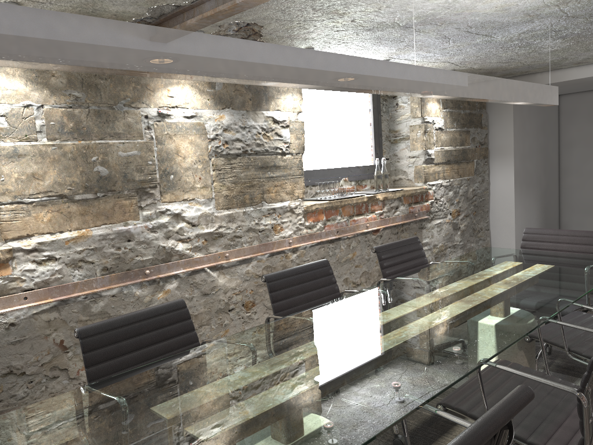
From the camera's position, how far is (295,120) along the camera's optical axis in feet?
12.1

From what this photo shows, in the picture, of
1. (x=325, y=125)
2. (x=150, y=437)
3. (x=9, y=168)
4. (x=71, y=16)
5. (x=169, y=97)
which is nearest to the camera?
(x=71, y=16)

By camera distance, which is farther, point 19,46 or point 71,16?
point 71,16

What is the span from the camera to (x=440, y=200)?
16.9ft

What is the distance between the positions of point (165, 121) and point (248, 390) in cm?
191

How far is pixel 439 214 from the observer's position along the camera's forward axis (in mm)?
5139

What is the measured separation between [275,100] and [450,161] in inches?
95.2

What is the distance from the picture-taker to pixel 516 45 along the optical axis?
3881 mm

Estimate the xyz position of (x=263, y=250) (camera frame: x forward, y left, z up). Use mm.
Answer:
(3504, 227, -188)

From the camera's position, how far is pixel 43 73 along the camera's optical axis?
252 cm

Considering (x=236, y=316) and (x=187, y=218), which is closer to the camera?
(x=187, y=218)

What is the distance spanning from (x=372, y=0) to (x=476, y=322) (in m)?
1.61

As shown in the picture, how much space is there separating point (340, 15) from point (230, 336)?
5.88 feet

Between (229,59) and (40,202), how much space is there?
5.20ft

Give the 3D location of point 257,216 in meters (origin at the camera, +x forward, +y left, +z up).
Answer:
(3.50, 0.27, 0.04)

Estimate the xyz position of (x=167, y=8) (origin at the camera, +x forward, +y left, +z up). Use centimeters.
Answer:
(251, 63, 104)

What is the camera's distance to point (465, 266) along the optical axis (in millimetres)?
3041

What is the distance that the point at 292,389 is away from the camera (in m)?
1.54

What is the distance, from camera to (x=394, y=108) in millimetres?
5081

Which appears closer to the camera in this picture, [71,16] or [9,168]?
[71,16]

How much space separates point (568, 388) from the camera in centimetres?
154

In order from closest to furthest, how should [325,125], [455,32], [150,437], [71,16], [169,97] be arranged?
[71,16]
[150,437]
[169,97]
[455,32]
[325,125]

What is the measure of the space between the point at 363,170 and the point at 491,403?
3.19 meters
